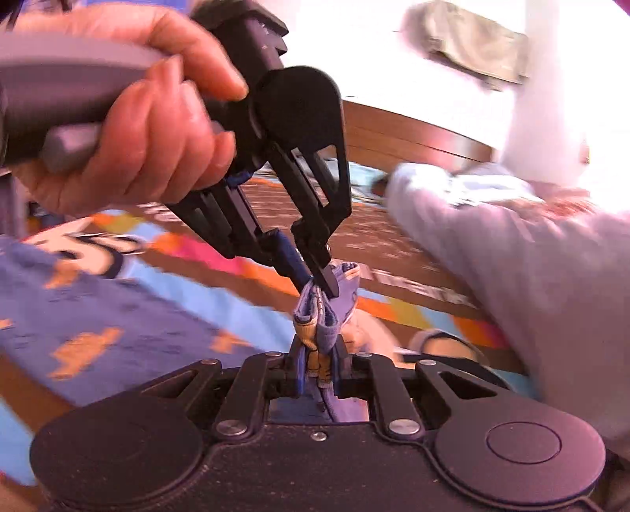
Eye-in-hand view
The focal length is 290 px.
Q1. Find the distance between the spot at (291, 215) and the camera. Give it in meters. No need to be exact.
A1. 0.88

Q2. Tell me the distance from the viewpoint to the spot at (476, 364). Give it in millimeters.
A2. 380

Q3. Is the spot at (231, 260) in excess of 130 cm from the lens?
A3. no

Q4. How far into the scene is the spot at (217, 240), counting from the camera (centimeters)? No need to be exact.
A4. 18

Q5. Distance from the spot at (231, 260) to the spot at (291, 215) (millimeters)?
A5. 406

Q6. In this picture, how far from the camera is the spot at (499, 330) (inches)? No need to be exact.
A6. 19

